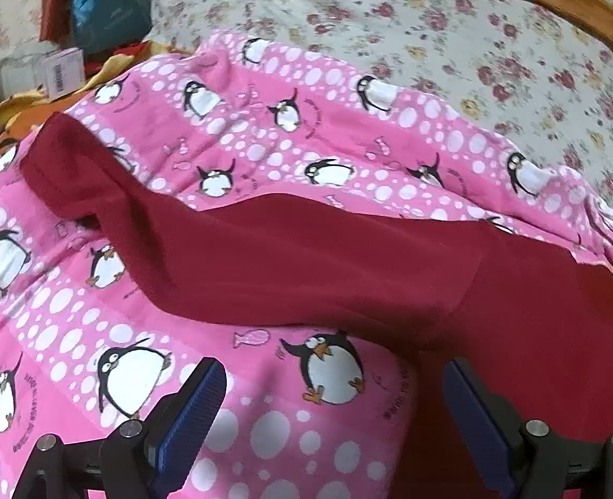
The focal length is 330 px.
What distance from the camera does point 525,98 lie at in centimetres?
29.2

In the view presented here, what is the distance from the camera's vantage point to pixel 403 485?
113 millimetres

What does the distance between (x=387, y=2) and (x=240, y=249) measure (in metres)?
0.39

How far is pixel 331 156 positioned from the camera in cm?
36.7

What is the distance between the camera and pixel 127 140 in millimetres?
288

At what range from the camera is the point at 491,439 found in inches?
2.58

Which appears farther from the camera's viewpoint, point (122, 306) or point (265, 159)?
point (265, 159)

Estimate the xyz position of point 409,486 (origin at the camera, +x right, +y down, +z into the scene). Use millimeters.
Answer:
(44, 105, 112)

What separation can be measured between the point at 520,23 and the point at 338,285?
0.40 m

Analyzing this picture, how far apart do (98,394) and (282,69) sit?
394 mm

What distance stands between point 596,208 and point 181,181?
449 millimetres

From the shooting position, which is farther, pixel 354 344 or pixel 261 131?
pixel 261 131

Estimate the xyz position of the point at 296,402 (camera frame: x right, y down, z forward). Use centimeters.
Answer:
(-0.6, 7.7, 15.2)

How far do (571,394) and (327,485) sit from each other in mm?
162

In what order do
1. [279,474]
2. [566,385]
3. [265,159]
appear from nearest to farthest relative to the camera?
[279,474] → [566,385] → [265,159]

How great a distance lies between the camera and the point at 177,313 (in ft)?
0.61

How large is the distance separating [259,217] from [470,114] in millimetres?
268

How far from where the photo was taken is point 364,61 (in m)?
0.37

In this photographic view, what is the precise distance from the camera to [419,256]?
22.0 cm

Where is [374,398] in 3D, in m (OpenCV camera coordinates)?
(0.034, 0.077, 0.154)

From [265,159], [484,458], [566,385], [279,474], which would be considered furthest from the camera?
[265,159]

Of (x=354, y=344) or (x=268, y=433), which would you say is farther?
(x=354, y=344)

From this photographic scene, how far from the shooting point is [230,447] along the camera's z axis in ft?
0.43
